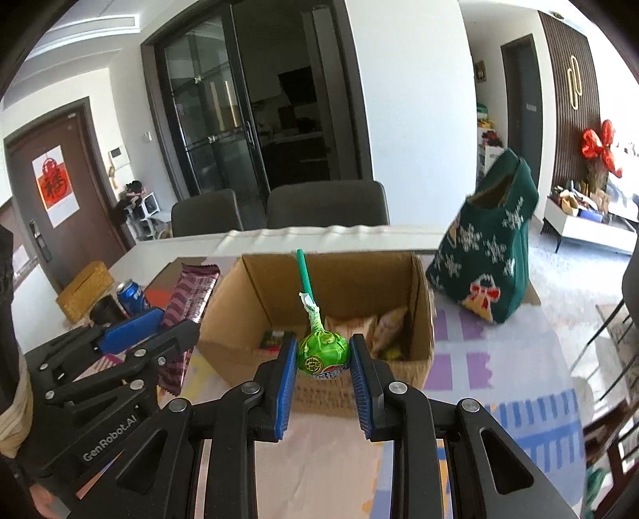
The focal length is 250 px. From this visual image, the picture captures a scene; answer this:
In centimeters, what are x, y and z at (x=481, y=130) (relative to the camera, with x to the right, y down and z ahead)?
(220.9, -201.6, 246.9)

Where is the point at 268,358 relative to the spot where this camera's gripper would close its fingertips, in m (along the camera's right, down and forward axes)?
(-0.047, 0.034, 0.067)

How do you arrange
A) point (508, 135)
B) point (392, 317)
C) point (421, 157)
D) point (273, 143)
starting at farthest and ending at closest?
point (273, 143) > point (508, 135) > point (421, 157) > point (392, 317)

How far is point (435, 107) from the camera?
94.2cm

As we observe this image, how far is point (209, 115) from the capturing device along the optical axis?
135.1 cm

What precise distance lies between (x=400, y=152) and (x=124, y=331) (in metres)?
1.361

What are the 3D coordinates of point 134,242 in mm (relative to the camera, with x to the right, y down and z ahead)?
(-1817, -317, 1844)

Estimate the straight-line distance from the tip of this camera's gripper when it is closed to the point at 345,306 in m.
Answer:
0.215

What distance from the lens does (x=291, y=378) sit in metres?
0.093

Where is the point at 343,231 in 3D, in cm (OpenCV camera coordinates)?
(5.6, -11.9, 66.2)

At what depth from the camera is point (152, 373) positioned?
0.294ft

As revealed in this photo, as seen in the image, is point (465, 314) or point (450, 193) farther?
point (450, 193)

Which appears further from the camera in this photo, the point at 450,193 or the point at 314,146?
the point at 314,146

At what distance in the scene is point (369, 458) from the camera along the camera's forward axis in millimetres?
225

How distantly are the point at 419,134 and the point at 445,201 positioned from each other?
416mm

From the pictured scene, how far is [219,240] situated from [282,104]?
3280 mm

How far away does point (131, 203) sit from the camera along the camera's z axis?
1.588 meters

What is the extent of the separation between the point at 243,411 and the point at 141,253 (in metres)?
1.094

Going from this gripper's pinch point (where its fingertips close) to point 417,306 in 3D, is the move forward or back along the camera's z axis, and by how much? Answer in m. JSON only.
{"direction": "forward", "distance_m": 0.137}

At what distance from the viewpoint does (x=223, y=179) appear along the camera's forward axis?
166.9cm

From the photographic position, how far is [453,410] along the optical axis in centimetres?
6.6

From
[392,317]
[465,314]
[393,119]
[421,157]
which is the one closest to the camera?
[392,317]

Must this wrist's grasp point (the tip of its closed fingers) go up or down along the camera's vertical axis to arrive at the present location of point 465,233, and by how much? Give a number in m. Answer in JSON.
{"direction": "up", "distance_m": 0.094}

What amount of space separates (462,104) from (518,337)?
1.204 metres

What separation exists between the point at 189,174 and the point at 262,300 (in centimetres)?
183.5

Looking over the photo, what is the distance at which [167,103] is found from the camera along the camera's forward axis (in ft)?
4.181

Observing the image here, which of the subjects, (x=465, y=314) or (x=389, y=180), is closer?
(x=465, y=314)
